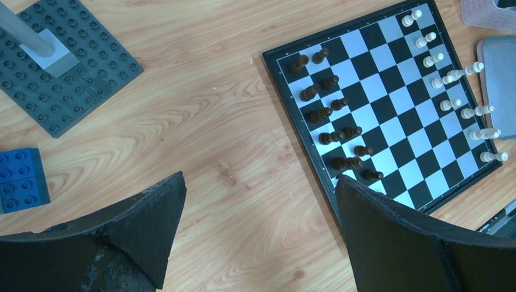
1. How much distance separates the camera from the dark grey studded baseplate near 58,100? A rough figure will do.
12 inches
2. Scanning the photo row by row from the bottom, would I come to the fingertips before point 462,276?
no
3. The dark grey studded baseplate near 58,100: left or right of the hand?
left
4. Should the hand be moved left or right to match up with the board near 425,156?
right
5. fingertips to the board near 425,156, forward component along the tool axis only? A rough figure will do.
6 inches
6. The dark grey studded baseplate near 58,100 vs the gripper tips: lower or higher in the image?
higher
